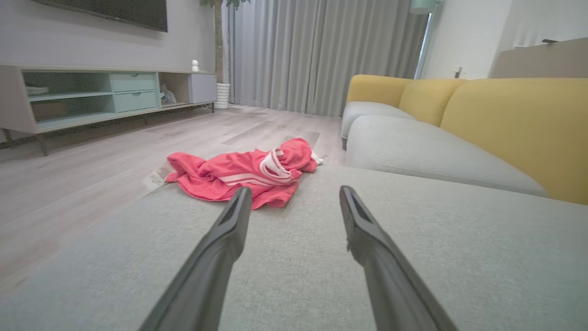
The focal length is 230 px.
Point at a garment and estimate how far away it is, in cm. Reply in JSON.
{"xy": [239, 172], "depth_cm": 37.2}
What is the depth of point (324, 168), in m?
0.493
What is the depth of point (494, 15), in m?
1.559
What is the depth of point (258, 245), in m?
0.259
